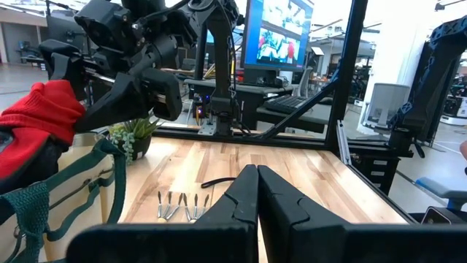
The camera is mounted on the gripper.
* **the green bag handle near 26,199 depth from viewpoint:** 15.9 centimetres
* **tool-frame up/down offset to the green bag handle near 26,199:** down by 4.1 centimetres
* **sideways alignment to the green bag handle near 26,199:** left by 15.2 centimetres
